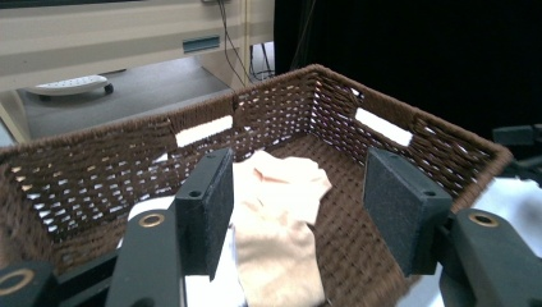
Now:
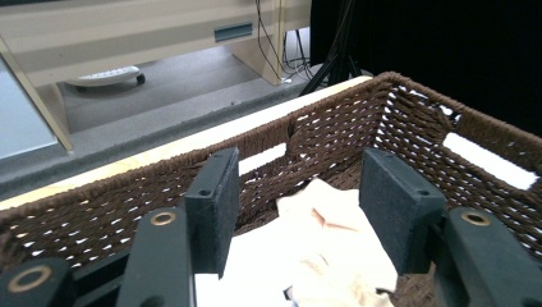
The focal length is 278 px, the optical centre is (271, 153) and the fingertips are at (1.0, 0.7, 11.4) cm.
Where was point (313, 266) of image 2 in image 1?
[251, 206]
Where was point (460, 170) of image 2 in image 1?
[368, 137]
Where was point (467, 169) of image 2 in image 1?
[372, 136]
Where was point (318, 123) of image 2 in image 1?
[258, 102]
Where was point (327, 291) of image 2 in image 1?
[260, 221]
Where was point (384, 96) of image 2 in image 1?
[312, 84]
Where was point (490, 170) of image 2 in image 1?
[386, 134]
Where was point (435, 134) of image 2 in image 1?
[349, 111]
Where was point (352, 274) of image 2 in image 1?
[281, 209]
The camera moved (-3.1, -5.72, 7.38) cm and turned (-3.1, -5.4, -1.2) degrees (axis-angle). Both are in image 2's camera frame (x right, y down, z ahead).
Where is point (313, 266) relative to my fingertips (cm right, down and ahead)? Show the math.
In image 1: (251, 206)
Lens distortion: small
Corrected for the turn = (251, 206) rotated by (3.1, 5.4, 1.2) degrees = (276, 190)
Disparity in y = 190 - 266 = -76 px
Pixels from centre = 190 - 153 = 37 px
Depth = (focal length * move down - pixels from centre * move ahead) / disparity = (278 * (-5.72) - 37 * 7.38) / (-76) = (-1590.16 - 273.06) / (-76) = -1863.22 / (-76) = 24.5 cm
Right of the camera = (x - centre x) * depth / focal length = (313 - 271) * 24.5 / 278 = 3.7 cm
Down from the camera = (y - centre y) * depth / focal length = (266 - 153) * 24.5 / 278 = 10.0 cm
Offset = (right, down, depth) - fingertips = (3.7, 10.0, 24.5) - (1.0, 0.7, 11.4) = (2.7, 9.3, 13.1) cm
Between the fingers? no
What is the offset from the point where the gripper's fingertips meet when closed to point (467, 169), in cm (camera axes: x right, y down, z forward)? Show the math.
In image 1: (372, 136)
Lens distortion: small
Corrected for the turn = (372, 136) rotated by (3.1, 5.4, 1.2) degrees = (404, 122)
Disparity in x = 404 - 467 = -63 px
Pixels from centre = 404 - 271 = 133 px
Depth = (focal length * move right - pixels from centre * move ahead) / disparity = (278 * (-3.1) - 133 * 7.38) / (-63) = (-861.8 - 981.54) / (-63) = -1843.34 / (-63) = 29.3 cm
Right of the camera ~ 20.9 cm
Down from the camera ~ 1.7 cm
Offset = (right, down, depth) - fingertips = (20.9, 1.7, 29.3) - (1.0, 0.7, 11.4) = (19.9, 1.0, 17.9) cm
Between the fingers? no
